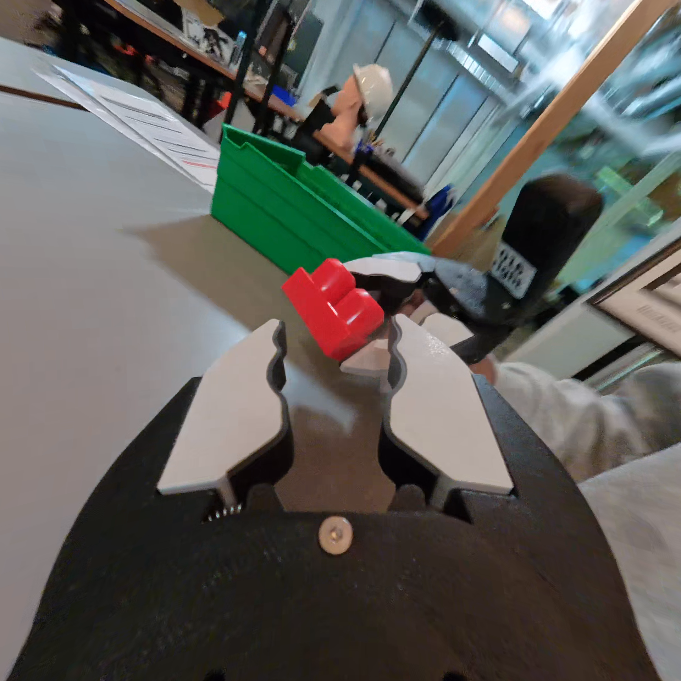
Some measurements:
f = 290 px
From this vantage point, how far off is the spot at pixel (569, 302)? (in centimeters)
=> 348.4
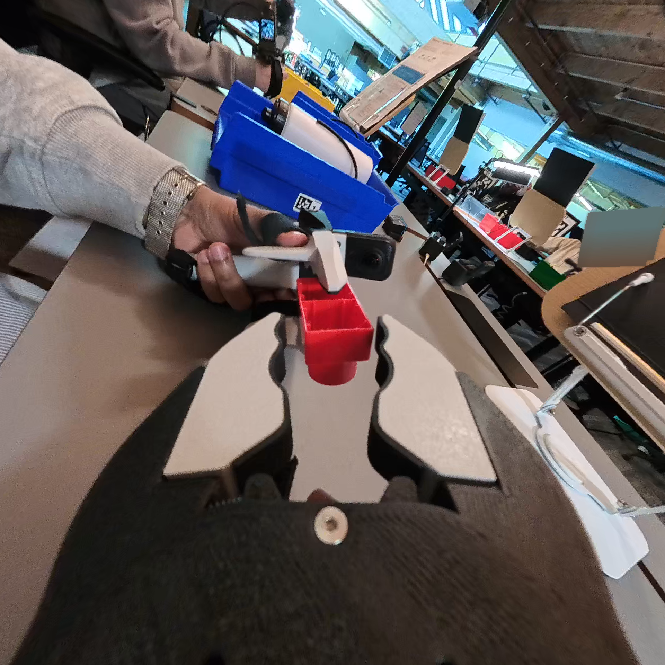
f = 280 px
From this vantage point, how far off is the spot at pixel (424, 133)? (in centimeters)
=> 141.5
